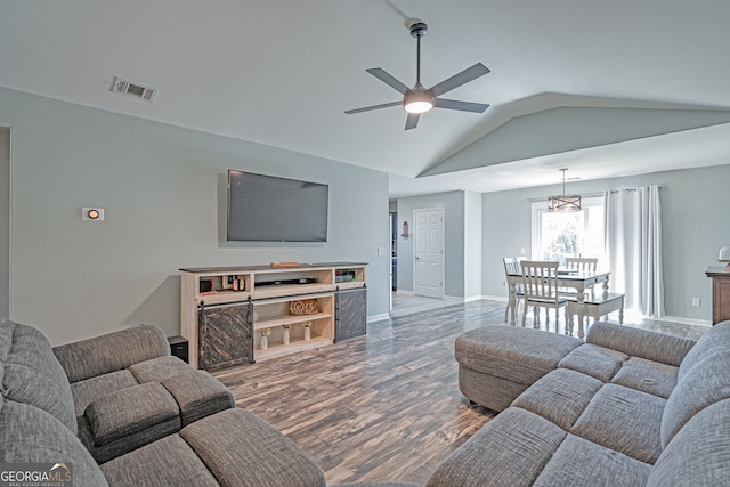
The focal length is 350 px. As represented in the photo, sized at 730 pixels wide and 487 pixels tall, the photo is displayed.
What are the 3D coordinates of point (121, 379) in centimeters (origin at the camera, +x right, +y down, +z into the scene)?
(-133, 74, 193)

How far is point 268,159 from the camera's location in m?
4.34

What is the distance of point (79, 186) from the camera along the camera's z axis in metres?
3.12

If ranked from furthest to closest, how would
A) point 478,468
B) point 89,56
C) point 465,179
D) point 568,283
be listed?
point 465,179 → point 568,283 → point 89,56 → point 478,468

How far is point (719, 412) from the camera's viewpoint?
1.05 meters

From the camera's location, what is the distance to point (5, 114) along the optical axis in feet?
9.23

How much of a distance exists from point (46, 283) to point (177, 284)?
1.00 metres

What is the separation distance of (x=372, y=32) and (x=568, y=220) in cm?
549

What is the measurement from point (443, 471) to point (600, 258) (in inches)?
248

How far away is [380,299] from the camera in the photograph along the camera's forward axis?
558 centimetres

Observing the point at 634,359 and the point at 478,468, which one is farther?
the point at 634,359

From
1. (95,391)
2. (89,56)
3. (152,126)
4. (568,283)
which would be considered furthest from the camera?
(568,283)

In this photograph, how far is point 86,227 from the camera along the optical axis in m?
3.15

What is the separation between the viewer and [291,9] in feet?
8.52

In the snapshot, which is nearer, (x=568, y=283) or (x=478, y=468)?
(x=478, y=468)

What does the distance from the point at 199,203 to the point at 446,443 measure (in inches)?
128

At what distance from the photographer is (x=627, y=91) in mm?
3490

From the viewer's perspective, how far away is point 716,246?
5.13 m

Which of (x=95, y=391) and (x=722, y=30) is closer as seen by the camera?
(x=95, y=391)

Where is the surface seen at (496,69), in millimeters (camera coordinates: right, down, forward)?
(1270, -1682, 3416)

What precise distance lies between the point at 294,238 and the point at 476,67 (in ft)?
9.37

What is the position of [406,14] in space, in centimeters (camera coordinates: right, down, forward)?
(31, -171, 264)

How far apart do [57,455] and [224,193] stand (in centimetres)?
344
